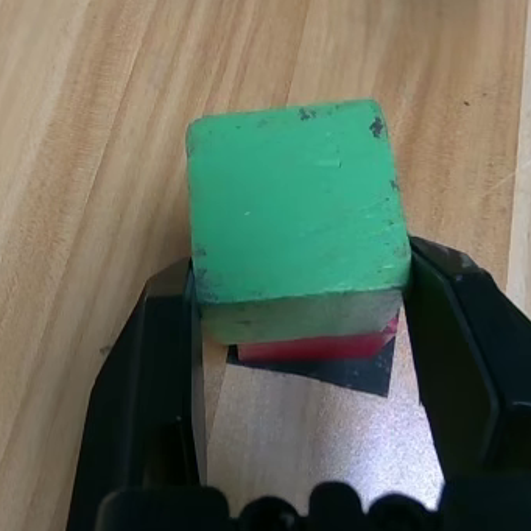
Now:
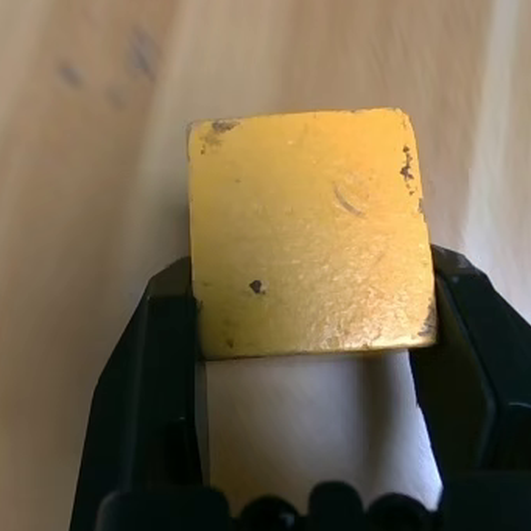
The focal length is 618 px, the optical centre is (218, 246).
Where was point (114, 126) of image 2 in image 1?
out of view
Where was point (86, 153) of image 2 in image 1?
out of view
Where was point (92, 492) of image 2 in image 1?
on the gripper
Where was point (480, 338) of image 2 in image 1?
on the gripper
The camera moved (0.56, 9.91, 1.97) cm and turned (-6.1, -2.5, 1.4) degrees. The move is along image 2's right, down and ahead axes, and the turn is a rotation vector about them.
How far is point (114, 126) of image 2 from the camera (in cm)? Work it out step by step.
Match in image 1: out of view, so can't triangulate
Depth ~ 16.2 cm
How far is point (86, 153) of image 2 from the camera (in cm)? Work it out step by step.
Match in image 1: out of view, so can't triangulate
Depth ~ 16.0 cm
